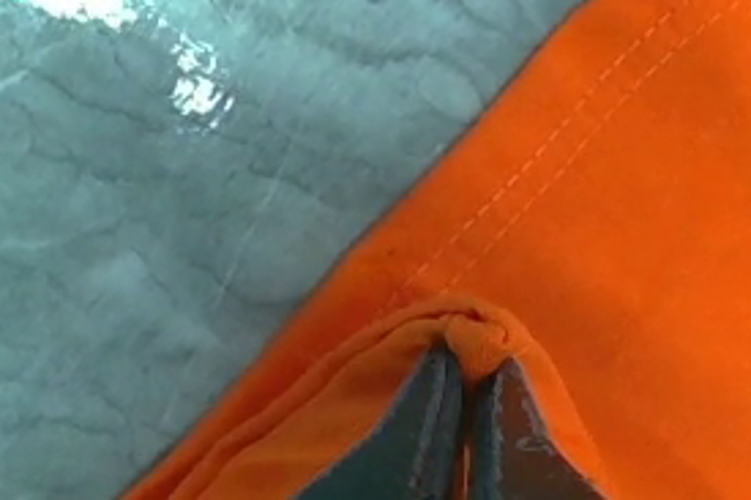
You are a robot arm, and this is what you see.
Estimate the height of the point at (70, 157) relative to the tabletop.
0.000 m.
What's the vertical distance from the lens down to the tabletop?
0.183 m.
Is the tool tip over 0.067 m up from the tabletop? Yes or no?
No.
